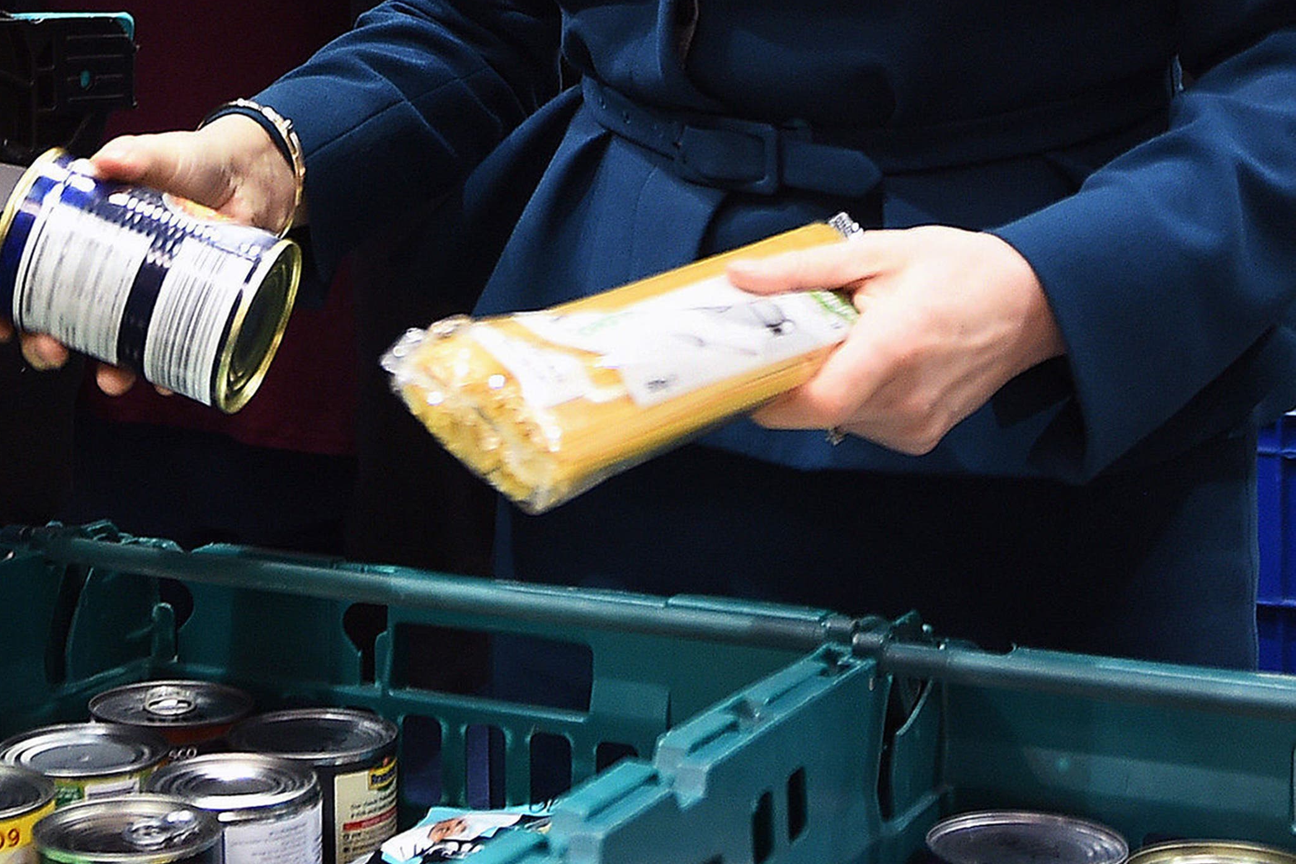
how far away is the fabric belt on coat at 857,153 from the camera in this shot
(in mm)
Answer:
1375
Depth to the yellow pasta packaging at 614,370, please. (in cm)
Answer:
112.5
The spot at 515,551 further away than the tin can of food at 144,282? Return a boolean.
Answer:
true
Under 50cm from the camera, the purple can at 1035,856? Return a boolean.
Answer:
false
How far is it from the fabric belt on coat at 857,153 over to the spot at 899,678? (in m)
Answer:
0.239
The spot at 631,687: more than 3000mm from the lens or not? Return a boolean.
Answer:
false
